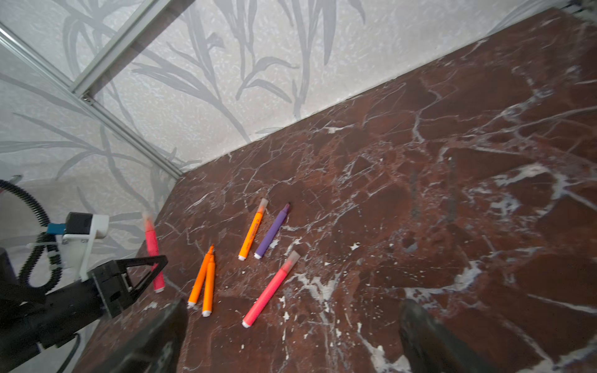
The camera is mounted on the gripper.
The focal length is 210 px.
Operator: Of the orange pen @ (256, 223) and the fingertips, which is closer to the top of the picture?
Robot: the orange pen @ (256, 223)
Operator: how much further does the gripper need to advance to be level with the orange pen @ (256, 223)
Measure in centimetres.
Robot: 31.1 cm
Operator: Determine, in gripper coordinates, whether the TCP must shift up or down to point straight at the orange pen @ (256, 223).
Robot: down
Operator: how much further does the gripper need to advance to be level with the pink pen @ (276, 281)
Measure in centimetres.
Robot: 18.2 cm
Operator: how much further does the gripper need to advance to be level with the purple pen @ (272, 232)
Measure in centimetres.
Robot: 27.1 cm
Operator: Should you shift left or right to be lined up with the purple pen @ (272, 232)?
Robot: left
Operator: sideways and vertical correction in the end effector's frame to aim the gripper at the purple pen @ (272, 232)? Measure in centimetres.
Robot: 3.2 cm to the left, 17.1 cm down
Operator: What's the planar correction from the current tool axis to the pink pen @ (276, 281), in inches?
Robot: 0.8 in to the left, 7.7 in down
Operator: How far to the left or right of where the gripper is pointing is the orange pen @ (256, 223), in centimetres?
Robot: 7.0 cm to the left
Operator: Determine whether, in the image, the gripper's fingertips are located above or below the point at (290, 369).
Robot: above
